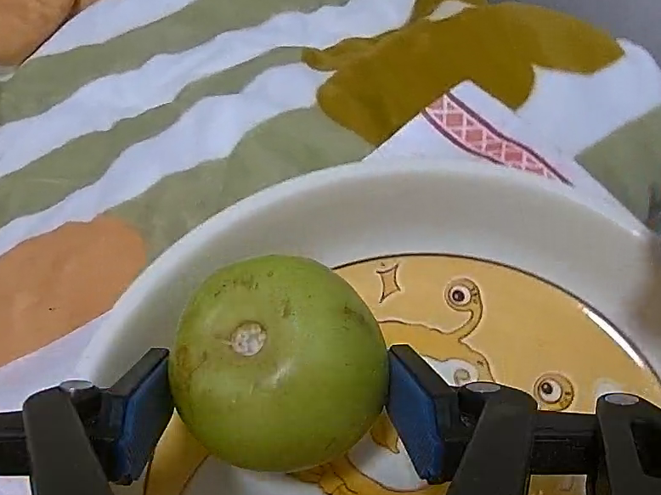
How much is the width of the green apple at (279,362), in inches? Approximately 1.9in.
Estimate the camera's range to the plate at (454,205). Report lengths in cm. About 19.6cm.
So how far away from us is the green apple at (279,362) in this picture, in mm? Around 126mm.
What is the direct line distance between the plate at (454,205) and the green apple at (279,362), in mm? Close to 95mm.
